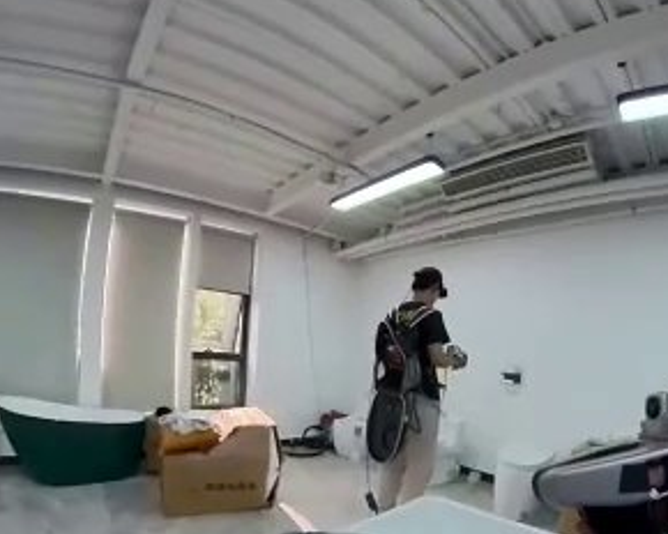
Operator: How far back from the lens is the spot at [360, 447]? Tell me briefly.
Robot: 3.55m from the camera.
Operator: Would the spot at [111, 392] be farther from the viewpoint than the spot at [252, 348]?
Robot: no
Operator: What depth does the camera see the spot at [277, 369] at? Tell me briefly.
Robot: About 4.13m from the camera.
